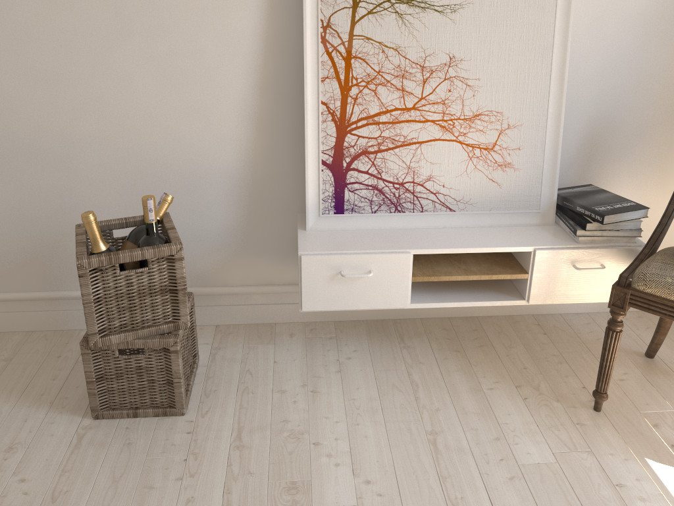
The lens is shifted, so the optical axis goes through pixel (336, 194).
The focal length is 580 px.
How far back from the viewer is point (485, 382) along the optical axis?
74.7 inches

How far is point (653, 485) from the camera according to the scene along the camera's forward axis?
4.95 feet

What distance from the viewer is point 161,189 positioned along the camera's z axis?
2.02 m

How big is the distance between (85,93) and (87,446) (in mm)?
1074

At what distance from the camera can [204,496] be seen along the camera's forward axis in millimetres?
1466

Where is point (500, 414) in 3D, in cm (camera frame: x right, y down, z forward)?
(49, 66, 175)

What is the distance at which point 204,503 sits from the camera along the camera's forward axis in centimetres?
145

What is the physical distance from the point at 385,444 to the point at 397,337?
538mm

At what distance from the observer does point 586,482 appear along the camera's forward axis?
1.52 m

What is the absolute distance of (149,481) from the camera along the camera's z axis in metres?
1.51

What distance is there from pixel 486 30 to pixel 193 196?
1127mm

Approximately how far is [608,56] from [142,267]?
1.66 meters

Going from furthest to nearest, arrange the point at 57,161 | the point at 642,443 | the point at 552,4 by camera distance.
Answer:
the point at 57,161, the point at 552,4, the point at 642,443

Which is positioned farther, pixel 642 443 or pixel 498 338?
pixel 498 338

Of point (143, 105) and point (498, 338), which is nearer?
point (143, 105)

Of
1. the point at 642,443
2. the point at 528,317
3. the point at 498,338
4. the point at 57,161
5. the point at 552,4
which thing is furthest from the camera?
the point at 528,317

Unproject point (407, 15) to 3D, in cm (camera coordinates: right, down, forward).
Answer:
(22, -56, 181)

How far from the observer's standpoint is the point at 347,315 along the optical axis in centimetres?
223

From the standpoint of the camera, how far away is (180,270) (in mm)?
1631

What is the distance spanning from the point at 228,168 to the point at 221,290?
47 centimetres

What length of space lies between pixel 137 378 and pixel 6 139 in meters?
0.91

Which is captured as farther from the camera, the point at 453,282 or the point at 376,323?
the point at 376,323

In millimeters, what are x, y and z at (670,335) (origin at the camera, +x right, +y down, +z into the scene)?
(1243, 524, 2165)
